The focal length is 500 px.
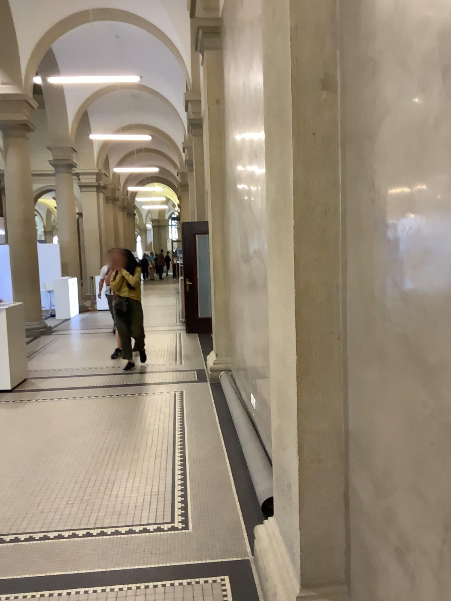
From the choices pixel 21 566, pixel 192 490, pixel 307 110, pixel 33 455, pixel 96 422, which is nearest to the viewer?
pixel 307 110

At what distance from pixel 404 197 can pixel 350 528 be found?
4.09ft

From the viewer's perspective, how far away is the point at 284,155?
1931 mm

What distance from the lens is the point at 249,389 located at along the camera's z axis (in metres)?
4.34

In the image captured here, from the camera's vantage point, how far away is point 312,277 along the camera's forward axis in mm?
1833

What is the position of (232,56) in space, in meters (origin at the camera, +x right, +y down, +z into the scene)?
(0.05, -2.17, 4.48)

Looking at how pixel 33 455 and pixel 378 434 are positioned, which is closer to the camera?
pixel 378 434

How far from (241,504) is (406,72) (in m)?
2.63

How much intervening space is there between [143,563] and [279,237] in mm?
1781

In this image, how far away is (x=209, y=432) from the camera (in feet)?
14.3

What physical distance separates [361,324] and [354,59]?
2.81 feet

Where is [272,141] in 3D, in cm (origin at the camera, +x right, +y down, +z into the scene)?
(19, -65, 207)

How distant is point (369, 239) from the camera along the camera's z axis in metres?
1.56

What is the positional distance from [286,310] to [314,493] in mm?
711

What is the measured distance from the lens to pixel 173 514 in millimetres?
3000

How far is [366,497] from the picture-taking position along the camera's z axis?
5.45ft

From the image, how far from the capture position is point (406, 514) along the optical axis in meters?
1.36

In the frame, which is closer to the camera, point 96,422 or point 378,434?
point 378,434

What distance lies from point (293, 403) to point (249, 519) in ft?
4.40

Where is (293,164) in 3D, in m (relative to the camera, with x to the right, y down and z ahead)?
(0.24, -0.49, 1.82)

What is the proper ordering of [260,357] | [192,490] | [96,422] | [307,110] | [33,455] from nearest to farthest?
1. [307,110]
2. [192,490]
3. [260,357]
4. [33,455]
5. [96,422]

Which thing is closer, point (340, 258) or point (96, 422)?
point (340, 258)

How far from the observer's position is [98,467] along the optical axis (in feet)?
12.0
